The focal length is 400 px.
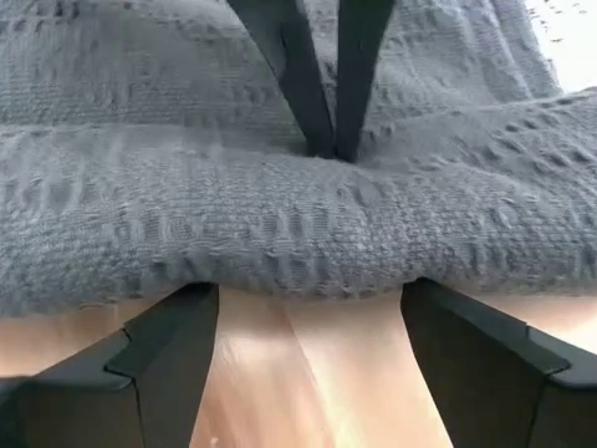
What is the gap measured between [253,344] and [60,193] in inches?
2.59

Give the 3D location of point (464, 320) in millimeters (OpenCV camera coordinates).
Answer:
(32, 19, 79)

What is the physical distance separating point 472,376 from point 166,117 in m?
0.107

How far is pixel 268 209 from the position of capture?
9.4 centimetres

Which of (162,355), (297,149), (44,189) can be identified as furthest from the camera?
(297,149)

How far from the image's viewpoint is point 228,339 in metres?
0.118

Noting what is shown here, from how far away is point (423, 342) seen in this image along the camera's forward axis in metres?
0.095

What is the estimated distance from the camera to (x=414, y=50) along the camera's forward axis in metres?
0.153

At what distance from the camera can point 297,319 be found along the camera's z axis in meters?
0.122

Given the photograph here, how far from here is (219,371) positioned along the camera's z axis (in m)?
0.115

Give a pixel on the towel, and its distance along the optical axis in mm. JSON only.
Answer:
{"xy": [255, 237], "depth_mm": 90}

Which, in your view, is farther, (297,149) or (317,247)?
(297,149)

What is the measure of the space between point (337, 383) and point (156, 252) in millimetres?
65

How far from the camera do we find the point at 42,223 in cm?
8.7

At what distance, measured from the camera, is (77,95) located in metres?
0.122

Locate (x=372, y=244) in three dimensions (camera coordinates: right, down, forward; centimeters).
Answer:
(1.7, 0.5, 9.4)

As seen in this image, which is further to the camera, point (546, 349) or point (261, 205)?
point (261, 205)

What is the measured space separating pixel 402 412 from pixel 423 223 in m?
0.060
